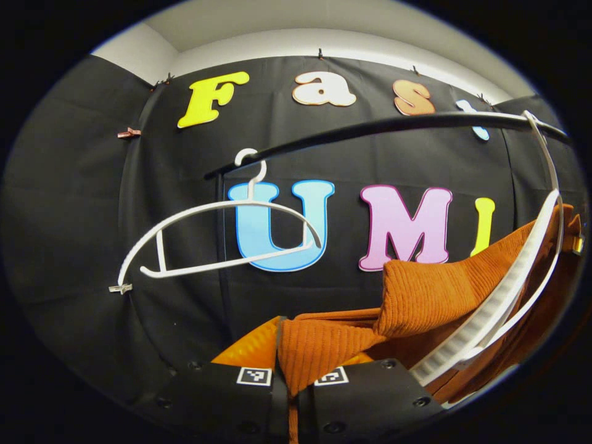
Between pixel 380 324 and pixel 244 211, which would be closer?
pixel 380 324

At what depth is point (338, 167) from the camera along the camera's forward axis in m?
0.59

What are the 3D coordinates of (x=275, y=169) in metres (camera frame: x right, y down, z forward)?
(-0.064, -0.189, 0.598)

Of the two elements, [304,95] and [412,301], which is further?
[304,95]

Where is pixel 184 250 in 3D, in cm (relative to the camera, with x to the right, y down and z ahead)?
(-39.8, 11.5, 62.0)

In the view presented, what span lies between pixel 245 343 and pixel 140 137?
102.0cm

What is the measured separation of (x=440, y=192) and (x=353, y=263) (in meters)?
0.43

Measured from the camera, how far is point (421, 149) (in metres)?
0.57

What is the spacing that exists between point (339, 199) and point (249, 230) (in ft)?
0.98

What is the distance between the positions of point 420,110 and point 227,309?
1011mm

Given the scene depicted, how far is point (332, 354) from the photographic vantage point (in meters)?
0.08

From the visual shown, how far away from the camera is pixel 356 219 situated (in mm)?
585

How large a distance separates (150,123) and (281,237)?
86.7 centimetres

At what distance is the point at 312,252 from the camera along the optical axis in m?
0.59

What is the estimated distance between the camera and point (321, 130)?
59.1cm

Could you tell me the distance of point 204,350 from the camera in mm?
628

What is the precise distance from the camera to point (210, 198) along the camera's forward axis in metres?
0.61

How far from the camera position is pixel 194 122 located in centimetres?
60.9

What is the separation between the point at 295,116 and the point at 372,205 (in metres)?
0.43

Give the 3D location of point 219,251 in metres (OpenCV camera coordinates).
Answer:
(-0.152, 0.068, 0.370)

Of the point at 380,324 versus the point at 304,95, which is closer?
the point at 380,324
